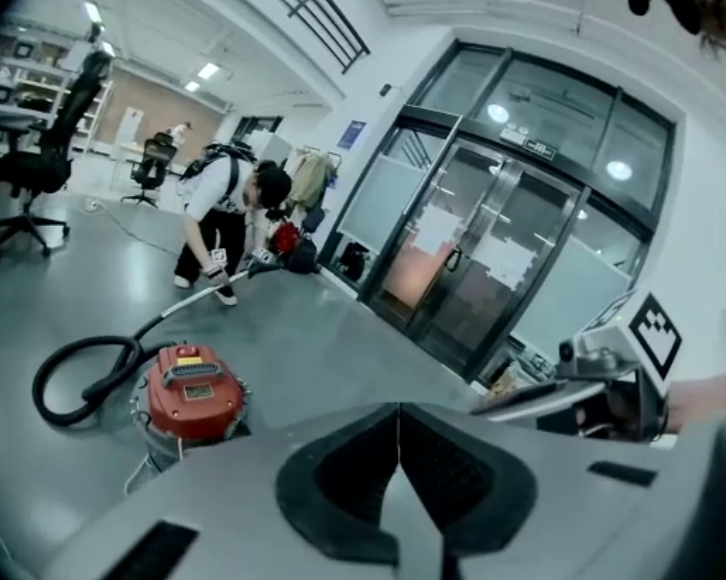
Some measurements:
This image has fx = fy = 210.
Q1. Check if the surface at (x=341, y=385) is closer to camera than the surface at (x=479, y=144). True or false?
A1. True.

Q2. Determine whether the surface at (x=506, y=292) is located at a distance greater than 1m from the camera. True or false?
A2. True.

Q3. What's the camera depth reading for the surface at (x=472, y=349)? Round it.
A3. 2.1m.

Q4. I'd like to know the distance between the surface at (x=286, y=381) and the surface at (x=341, y=385). Round it.
A4. 0.4m.

Q5. Where along the depth axis is the surface at (x=379, y=309), counting from the camera? Round it.
A5. 2.8m.

